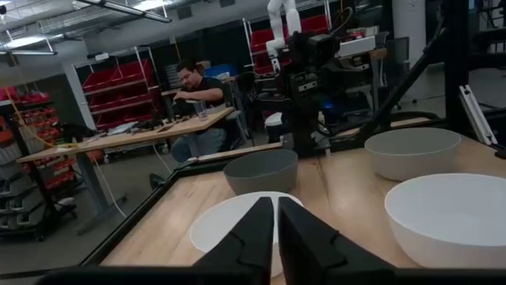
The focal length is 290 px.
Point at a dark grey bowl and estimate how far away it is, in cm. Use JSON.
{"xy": [268, 177], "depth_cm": 53.2}
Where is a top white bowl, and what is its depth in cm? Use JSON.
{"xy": [432, 143], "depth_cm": 56.8}
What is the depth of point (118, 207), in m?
3.088
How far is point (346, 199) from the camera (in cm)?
49.1
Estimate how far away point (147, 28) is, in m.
4.566
